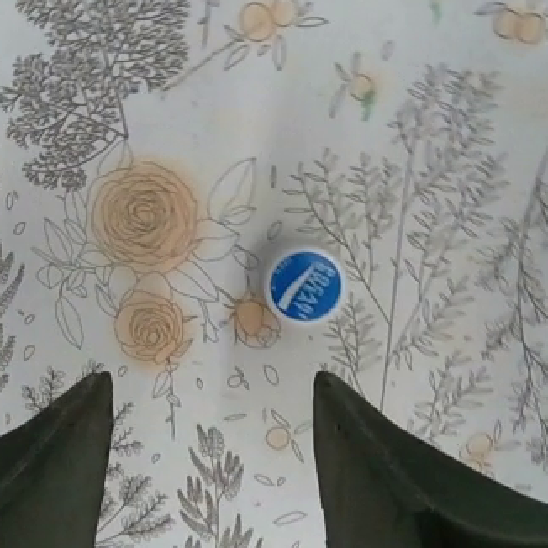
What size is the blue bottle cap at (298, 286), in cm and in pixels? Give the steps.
Real size ~ 2.6 cm
Endpoints: (266, 286), (343, 286)
Size in pixels = 343 - 266 = 77 px
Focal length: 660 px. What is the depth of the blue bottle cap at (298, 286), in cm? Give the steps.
Distance = focal length * real size / size in pixels = 660 * 2.6 / 77 = 22.3 cm
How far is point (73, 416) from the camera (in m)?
0.112
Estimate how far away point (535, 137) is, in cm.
22.7
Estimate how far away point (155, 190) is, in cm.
23.8
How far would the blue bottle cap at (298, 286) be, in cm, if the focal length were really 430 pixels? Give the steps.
Distance = focal length * real size / size in pixels = 430 * 2.6 / 77 = 14.5 cm
